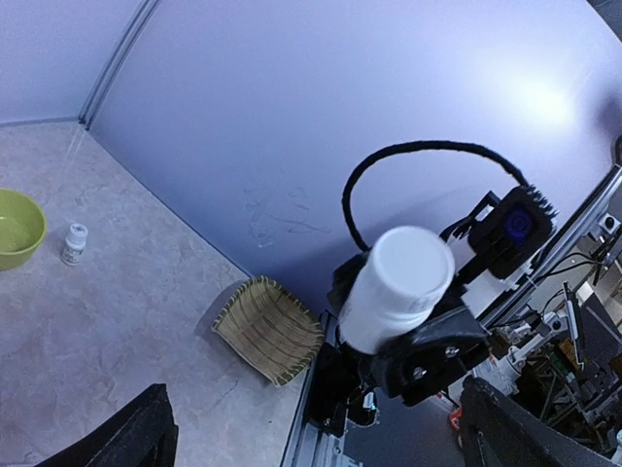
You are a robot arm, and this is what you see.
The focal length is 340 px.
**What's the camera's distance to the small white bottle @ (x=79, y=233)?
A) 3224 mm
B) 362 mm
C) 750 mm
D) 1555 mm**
B)

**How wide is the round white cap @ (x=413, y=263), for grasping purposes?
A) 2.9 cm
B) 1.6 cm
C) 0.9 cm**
A)

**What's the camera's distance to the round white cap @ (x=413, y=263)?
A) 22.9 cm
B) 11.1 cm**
B)

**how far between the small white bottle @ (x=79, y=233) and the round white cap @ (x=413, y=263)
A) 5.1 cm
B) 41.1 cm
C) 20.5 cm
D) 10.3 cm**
B)

